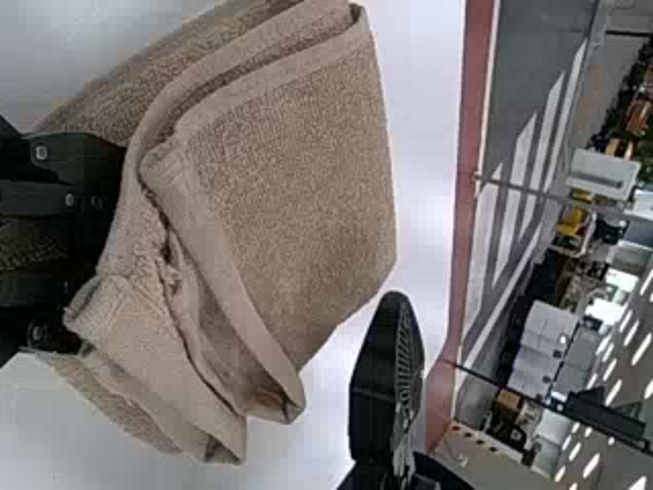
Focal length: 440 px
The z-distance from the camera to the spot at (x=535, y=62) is 3909 mm.
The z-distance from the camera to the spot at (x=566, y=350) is 8082 mm.
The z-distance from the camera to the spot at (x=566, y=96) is 5605 mm.
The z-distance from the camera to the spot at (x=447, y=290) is 684 mm.
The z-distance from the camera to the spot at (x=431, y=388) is 4777 mm.
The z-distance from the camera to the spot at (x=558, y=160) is 6561 mm.
